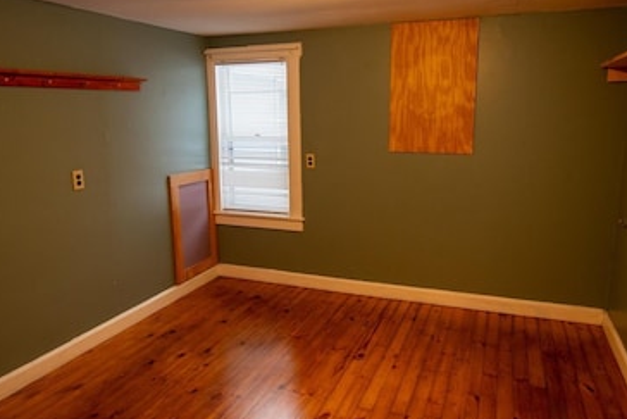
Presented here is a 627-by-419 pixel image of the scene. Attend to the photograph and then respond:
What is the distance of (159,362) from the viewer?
10.2ft

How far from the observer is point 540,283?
3.63 metres

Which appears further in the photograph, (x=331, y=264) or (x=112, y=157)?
(x=331, y=264)

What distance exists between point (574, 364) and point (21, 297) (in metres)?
3.48

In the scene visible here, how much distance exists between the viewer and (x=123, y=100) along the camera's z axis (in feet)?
11.2

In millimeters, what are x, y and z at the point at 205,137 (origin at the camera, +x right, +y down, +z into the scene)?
(-1004, -681, 4362)

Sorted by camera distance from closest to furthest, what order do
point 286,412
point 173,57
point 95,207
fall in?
point 286,412 → point 95,207 → point 173,57

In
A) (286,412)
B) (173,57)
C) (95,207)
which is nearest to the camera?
(286,412)

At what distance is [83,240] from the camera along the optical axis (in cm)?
321

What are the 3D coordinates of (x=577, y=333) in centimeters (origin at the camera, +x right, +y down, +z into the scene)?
(196, 92, 341)

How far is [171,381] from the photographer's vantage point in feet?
9.45

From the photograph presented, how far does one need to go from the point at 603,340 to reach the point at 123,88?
390 centimetres

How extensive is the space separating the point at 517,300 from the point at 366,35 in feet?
8.13

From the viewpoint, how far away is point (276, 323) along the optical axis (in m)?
3.67

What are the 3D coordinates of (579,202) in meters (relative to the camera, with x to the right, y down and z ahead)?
(1.99, -0.05, 3.43)

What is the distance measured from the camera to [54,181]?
296 cm

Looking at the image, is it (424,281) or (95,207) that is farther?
(424,281)

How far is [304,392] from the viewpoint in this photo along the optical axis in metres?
2.76

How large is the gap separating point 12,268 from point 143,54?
1815 mm

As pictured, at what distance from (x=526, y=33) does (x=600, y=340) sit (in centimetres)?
228

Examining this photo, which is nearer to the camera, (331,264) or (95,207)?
(95,207)

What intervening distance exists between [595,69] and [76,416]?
13.0 feet

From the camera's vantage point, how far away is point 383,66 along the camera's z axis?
12.4ft
